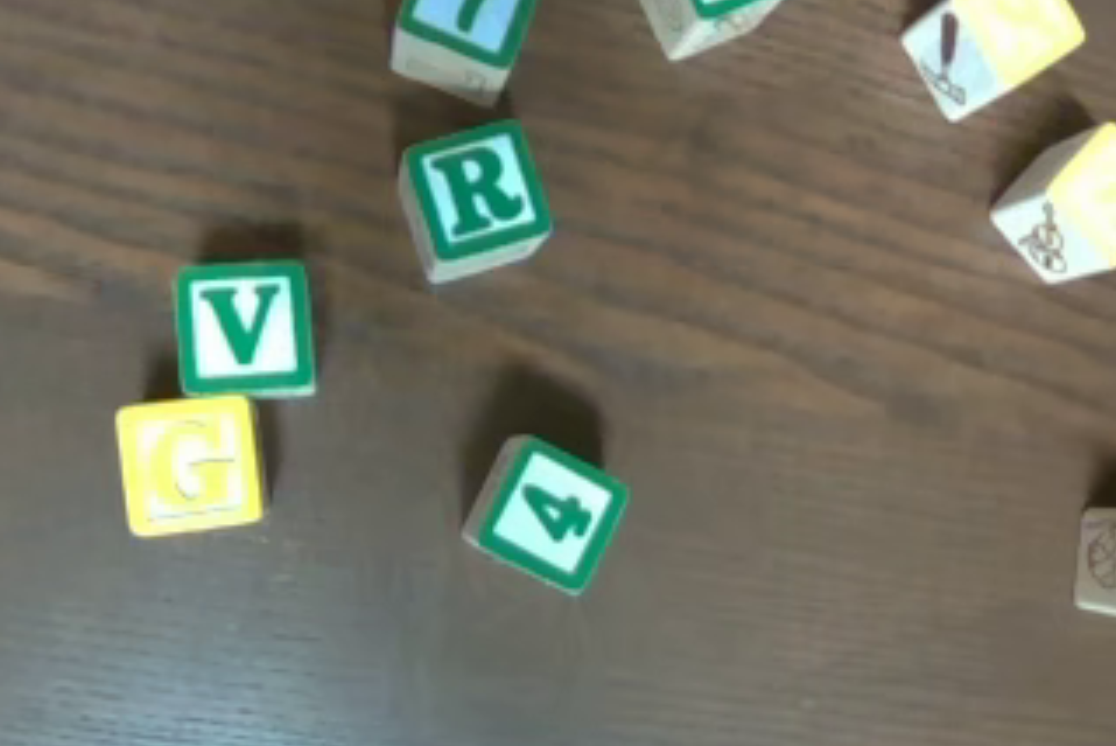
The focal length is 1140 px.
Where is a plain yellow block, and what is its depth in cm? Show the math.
Position in the image: (187, 436)
Edge pixels: (182, 399), (199, 531)
Apparent span = sqrt((199 - 182)^2 + (531 - 399)^2) = 133 px
True span: about 3.1 cm
Depth = focal length * true span / apparent span = 1140 * 3.1 / 133 = 26.6 cm
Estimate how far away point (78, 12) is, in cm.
29.0
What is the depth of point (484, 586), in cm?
30.7
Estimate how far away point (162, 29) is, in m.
0.29
